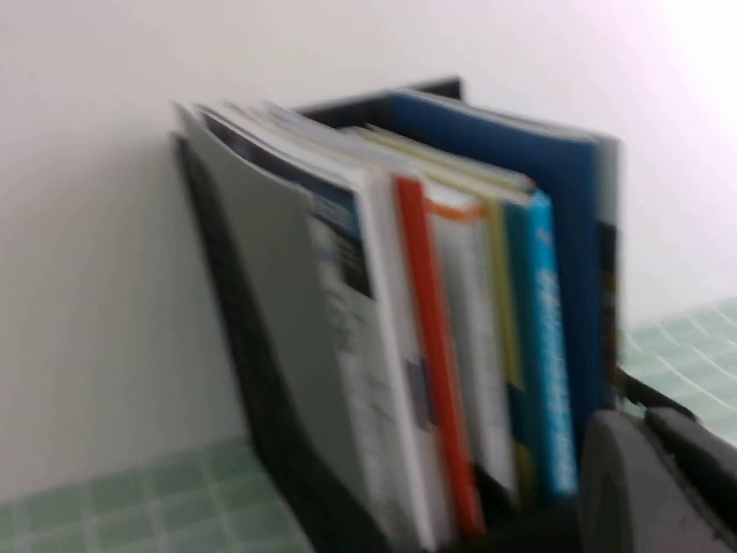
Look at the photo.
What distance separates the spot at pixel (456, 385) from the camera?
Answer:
Somewhere near 0.417 m.
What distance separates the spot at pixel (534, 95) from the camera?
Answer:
Somewhere near 0.651 m.
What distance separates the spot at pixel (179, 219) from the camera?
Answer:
Somewhere near 0.546 m.
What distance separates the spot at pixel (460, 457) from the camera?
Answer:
Somewhere near 0.398 m.
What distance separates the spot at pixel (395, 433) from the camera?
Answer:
Somewhere near 0.374 m.
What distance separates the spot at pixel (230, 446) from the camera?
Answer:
Somewhere near 0.639 m.
